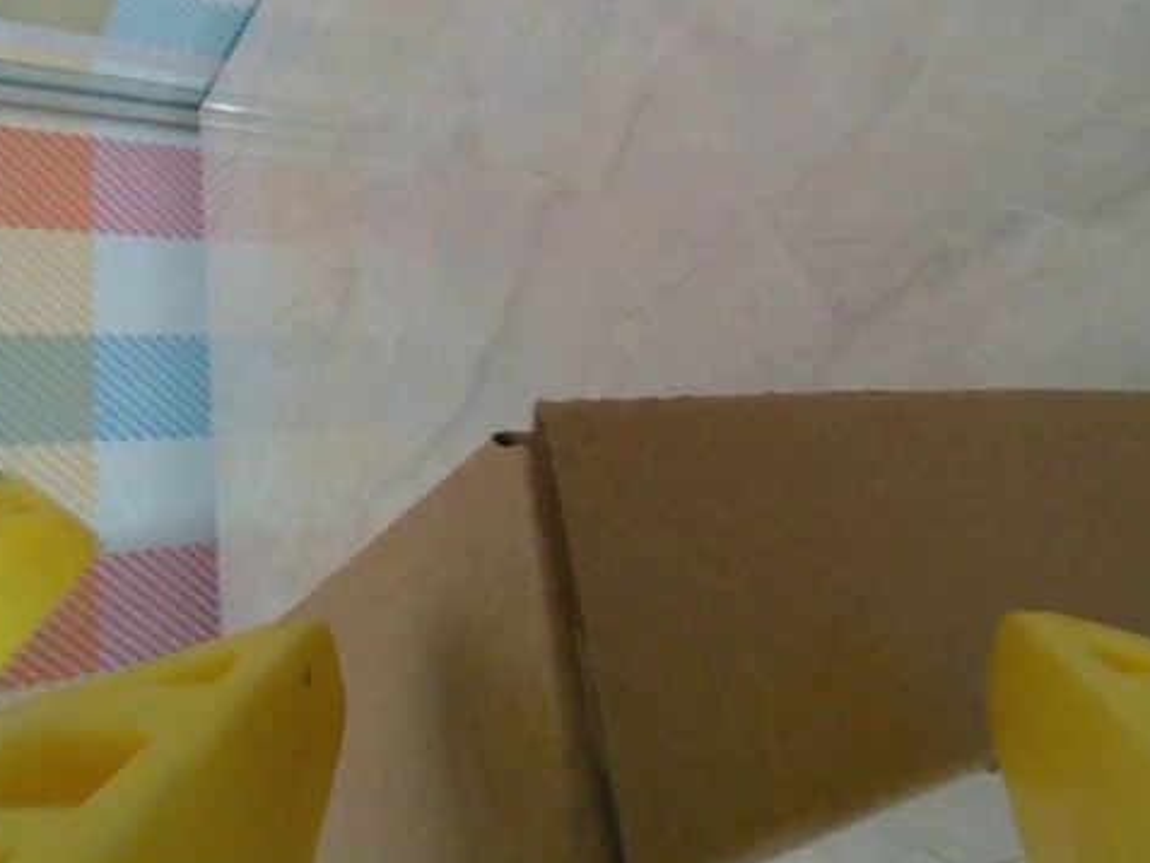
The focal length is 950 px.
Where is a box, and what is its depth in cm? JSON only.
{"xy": [676, 632], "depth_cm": 8.7}
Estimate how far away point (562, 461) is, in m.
0.090
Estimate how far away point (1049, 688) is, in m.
0.080
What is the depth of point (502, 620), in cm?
9.1
